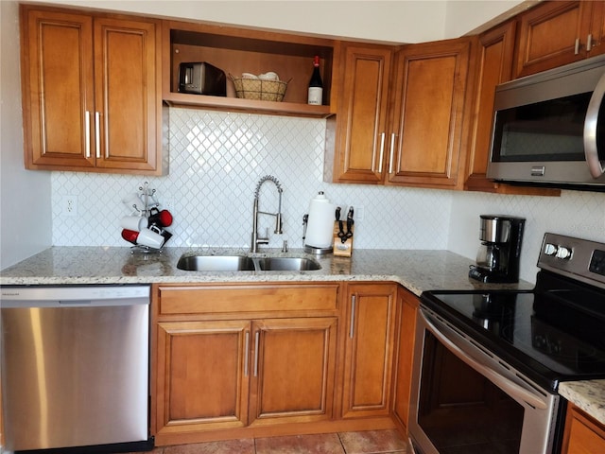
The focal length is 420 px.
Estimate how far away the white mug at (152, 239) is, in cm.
228.3
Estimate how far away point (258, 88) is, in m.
2.291
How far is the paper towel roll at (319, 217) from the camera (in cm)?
251.2
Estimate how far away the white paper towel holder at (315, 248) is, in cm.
255.1
